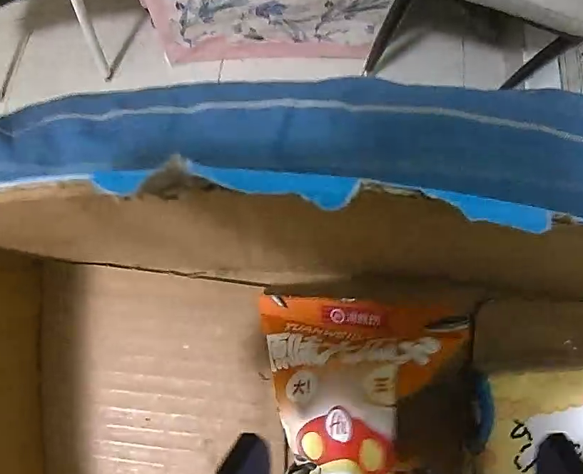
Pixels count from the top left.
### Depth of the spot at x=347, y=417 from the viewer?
5.7 inches.

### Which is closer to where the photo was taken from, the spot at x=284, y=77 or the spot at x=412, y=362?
The spot at x=412, y=362.

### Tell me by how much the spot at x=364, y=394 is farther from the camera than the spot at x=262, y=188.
2.2 inches.

